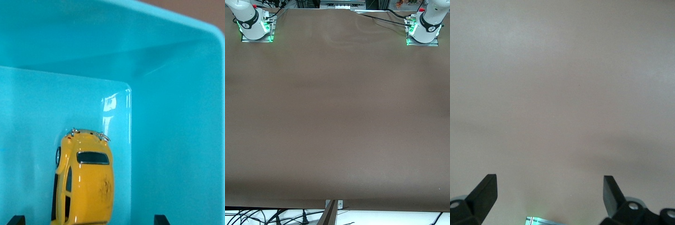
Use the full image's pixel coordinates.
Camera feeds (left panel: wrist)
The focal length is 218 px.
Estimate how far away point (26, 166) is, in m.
0.17
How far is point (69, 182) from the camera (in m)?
0.15
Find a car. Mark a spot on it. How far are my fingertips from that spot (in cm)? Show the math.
Where the fingertips would meet: at (90, 219), depth ≈ 16.4 cm
Car: at (82, 193), depth ≈ 14.8 cm
Forward = object depth − fingertip depth = 14.8 − 16.4 = -1.6 cm
Right of the fingertips ≈ -0.4 cm
Down from the fingertips ≈ -2.4 cm
Distance = √(forward² + right² + down²) = √((-1.6)² + (-0.4)² + (-2.4)²) = 2.9 cm
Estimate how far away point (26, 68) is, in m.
0.17
